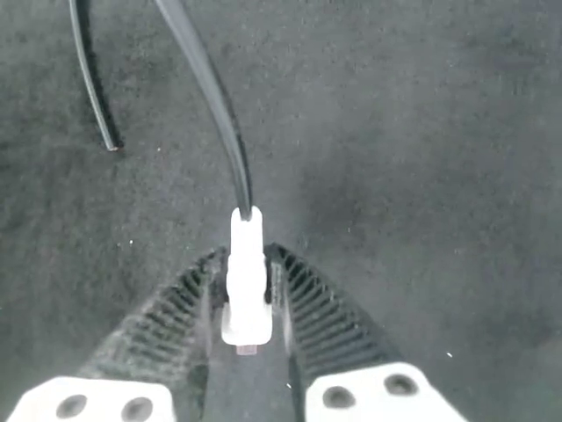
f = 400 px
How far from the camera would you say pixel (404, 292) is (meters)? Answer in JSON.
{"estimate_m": 0.181}
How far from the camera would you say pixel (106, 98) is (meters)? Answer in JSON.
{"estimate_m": 0.162}
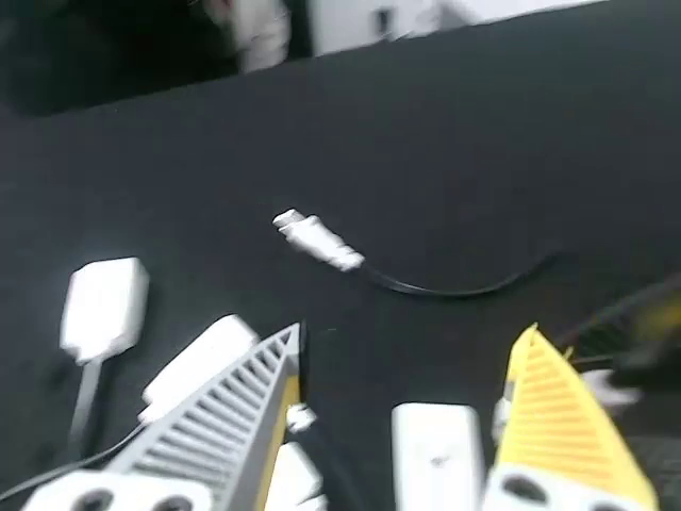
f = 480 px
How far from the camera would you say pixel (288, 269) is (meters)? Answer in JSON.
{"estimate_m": 0.279}
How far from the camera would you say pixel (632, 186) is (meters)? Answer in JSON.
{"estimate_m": 0.304}
